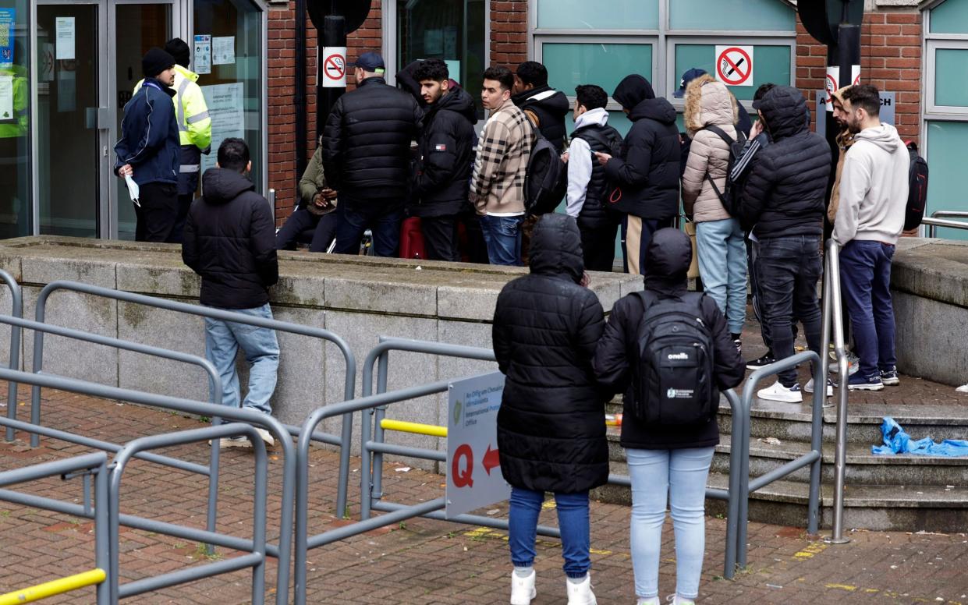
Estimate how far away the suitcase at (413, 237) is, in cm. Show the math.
Endpoints: (413, 216), (413, 259)
Real span ≈ 30.2 cm
Span in pixels = 259 - 216 = 43 px
Focal length ≈ 1520 px
Depth = focal length * real span / span in pixels = 1520 * 30.2 / 43 = 1067.5 cm
